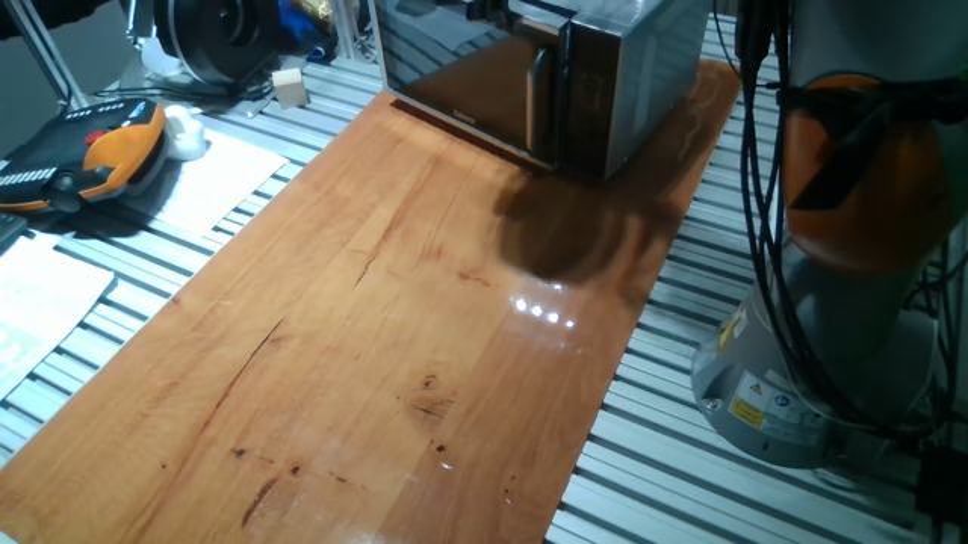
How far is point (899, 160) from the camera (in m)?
0.469
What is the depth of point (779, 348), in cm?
68.4
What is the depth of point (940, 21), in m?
0.439
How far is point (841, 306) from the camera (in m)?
0.555
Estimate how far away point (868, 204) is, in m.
0.486
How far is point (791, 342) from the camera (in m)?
0.672
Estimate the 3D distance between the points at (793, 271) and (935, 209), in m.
0.109
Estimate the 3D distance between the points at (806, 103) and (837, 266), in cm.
12.3
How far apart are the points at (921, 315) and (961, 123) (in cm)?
26.4
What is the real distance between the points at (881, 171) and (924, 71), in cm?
6.7
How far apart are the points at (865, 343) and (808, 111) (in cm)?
26.8
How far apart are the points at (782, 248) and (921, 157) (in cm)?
11.9
